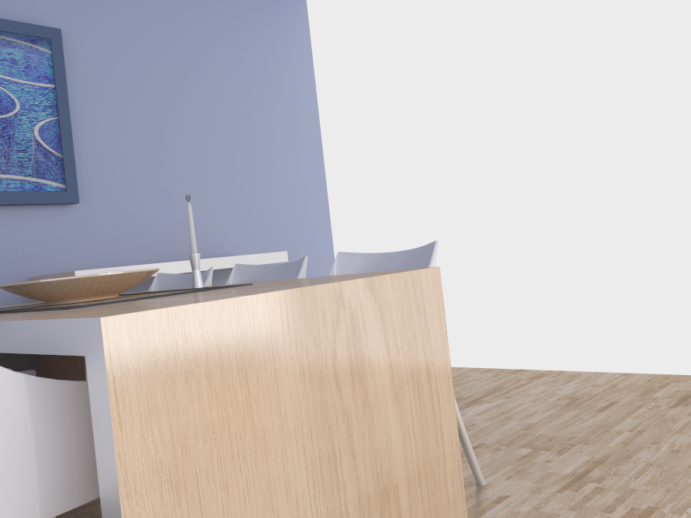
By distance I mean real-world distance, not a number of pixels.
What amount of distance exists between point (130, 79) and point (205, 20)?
723 millimetres

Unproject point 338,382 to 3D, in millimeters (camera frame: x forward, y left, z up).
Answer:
(1569, 15, -281)

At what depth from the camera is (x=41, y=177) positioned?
134 inches

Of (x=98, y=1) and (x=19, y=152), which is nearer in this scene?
(x=19, y=152)

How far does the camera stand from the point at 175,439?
1.25m

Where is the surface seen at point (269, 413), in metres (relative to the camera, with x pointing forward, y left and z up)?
(1.41, 0.16, -0.32)

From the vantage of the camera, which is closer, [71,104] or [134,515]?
[134,515]

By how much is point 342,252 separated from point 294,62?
9.08 feet

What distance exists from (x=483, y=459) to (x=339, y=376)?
1.12 meters

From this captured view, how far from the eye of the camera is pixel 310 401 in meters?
1.50

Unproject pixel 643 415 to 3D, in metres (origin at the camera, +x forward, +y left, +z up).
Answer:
(2.80, -1.21, -0.64)

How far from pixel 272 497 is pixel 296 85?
3.86m

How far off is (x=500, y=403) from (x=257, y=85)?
261cm

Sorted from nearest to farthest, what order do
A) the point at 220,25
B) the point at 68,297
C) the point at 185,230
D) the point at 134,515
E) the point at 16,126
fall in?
the point at 134,515 → the point at 68,297 → the point at 16,126 → the point at 185,230 → the point at 220,25

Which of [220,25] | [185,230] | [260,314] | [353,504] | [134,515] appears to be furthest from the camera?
[220,25]

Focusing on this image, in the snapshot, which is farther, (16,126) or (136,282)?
(16,126)

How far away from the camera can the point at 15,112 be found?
3325 millimetres

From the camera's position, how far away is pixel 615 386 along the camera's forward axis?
11.0 feet

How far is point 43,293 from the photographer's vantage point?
207 cm

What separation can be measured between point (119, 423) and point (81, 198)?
2709mm

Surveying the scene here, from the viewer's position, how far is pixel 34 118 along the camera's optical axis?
339 cm

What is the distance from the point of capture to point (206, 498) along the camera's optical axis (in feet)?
4.22

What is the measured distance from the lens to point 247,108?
14.8 feet
